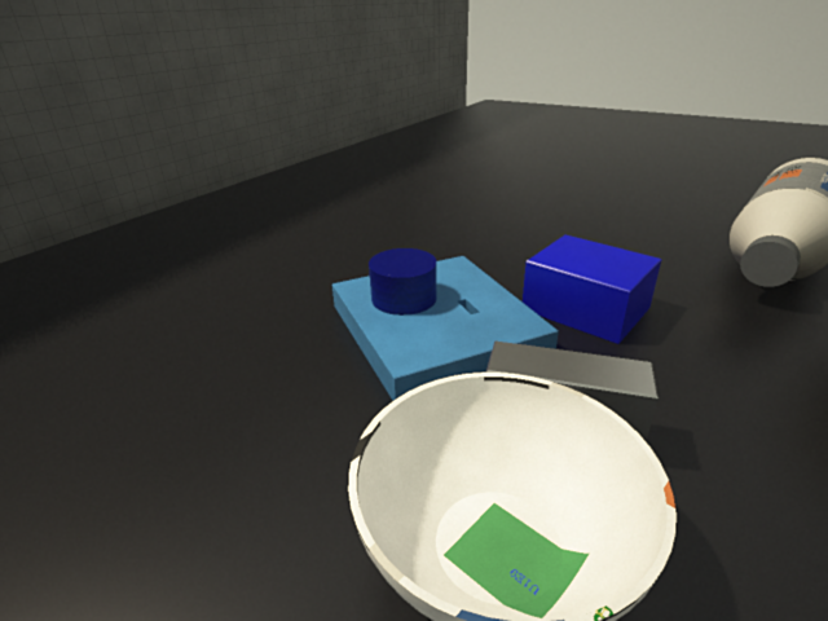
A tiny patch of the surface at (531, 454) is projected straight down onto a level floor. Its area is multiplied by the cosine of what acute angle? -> 47°.
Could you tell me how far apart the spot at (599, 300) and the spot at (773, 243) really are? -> 11.8 cm.
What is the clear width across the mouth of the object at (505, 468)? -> 10.0 cm.
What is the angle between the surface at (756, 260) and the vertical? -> 0°.
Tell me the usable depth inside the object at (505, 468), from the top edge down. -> 4.0 cm.
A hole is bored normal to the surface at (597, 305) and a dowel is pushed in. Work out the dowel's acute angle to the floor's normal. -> 90°.
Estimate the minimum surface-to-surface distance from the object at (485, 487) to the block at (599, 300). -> 10.8 cm.
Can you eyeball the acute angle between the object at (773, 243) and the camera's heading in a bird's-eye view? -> 40°.
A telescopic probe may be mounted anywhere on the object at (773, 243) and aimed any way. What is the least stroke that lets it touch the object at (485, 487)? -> 20.3 cm.
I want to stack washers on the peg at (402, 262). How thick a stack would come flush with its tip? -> 2.5 cm.
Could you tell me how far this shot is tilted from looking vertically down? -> 59°.
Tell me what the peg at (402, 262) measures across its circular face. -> 4.1 cm.
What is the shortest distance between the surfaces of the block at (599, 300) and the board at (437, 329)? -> 1.2 cm.
